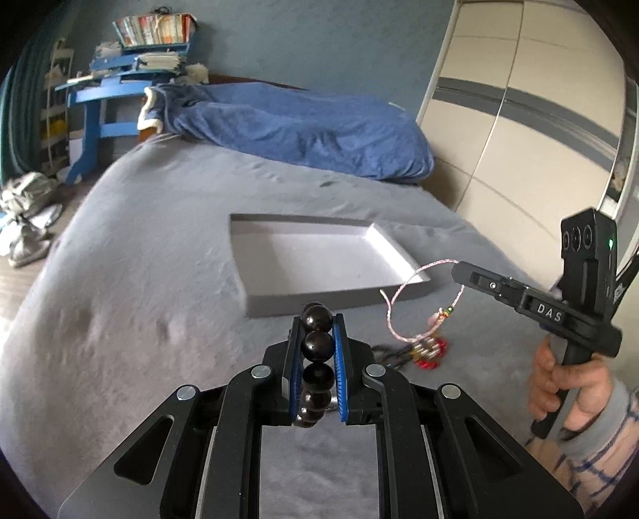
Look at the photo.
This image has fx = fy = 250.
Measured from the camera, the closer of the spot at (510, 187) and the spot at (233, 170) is the spot at (233, 170).
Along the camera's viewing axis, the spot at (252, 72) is 1.27 m out.
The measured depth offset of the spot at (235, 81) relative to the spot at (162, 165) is 0.70 m.
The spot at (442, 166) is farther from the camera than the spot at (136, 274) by 1.39 m.
